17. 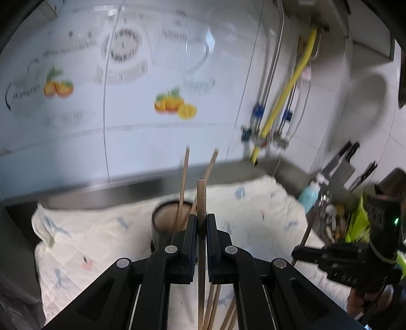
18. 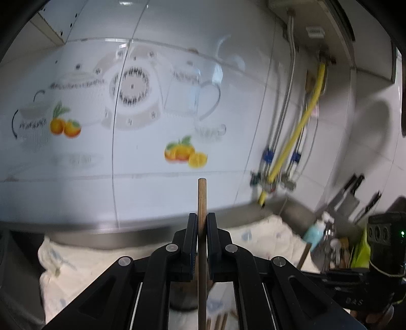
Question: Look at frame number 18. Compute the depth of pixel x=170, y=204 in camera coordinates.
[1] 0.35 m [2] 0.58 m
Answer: [1] 0.35 m

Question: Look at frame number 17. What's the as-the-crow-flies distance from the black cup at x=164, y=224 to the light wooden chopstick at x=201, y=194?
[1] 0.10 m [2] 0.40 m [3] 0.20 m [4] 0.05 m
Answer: [3] 0.20 m

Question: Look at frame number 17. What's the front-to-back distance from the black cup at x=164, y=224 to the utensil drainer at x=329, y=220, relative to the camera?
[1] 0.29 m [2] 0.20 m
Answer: [2] 0.20 m

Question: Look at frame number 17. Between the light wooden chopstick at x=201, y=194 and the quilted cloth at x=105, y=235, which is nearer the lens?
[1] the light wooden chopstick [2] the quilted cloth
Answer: [1] the light wooden chopstick

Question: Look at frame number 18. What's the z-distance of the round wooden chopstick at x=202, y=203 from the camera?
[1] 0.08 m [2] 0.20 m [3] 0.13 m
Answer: [3] 0.13 m

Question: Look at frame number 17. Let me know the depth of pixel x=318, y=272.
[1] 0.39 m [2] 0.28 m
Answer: [2] 0.28 m

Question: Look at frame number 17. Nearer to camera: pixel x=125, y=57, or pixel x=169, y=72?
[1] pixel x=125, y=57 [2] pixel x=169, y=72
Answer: [1] pixel x=125, y=57

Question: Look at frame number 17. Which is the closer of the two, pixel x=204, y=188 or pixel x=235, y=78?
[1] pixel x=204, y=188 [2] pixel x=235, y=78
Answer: [1] pixel x=204, y=188

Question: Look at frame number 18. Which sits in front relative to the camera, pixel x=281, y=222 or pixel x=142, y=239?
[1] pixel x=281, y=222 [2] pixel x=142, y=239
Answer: [2] pixel x=142, y=239

